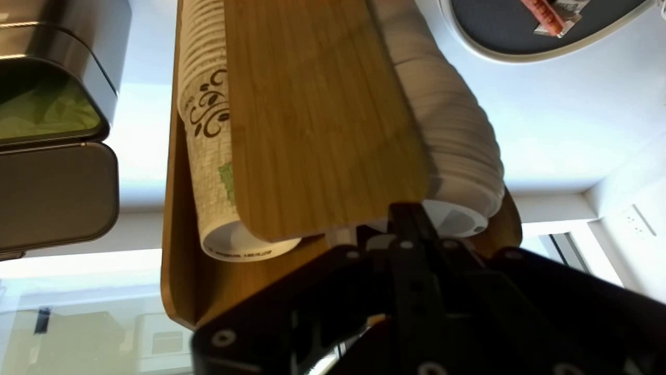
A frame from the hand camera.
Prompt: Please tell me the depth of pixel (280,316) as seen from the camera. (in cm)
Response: 9 centimeters

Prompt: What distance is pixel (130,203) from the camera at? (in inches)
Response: 37 inches

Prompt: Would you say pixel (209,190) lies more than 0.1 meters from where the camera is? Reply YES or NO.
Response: YES

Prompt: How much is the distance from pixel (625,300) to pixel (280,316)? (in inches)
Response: 4 inches

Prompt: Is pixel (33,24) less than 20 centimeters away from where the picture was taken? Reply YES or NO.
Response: NO

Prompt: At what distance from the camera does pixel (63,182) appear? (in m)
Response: 0.41 meters

